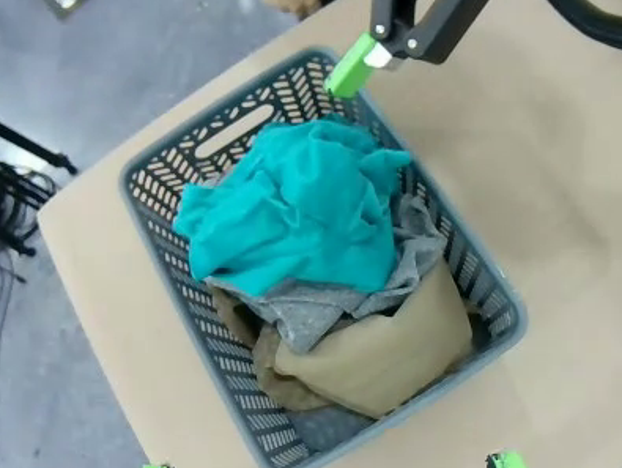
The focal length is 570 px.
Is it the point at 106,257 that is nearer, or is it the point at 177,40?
the point at 106,257

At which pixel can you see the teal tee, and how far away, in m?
(293, 213), 0.350 m

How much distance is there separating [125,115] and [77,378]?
81.8 centimetres

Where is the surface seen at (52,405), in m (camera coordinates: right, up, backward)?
(-0.749, -0.491, -1.488)

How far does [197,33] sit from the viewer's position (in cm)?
175.7

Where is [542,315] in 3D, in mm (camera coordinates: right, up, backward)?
(215, -75, -498)

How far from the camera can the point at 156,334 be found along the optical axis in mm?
569

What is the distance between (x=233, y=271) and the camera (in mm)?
384

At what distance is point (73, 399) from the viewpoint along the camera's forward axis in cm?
148.2

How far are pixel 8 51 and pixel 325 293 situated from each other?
2116 mm

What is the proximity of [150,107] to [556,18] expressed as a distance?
4.501 feet

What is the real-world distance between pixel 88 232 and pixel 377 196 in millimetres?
370

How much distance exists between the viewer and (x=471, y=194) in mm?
546

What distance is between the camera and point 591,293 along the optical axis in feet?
1.620

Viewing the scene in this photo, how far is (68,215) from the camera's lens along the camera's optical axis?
24.95 inches

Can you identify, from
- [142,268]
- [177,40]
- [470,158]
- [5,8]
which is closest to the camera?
[470,158]

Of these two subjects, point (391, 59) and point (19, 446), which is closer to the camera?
point (391, 59)

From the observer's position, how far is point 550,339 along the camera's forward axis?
49.1 centimetres
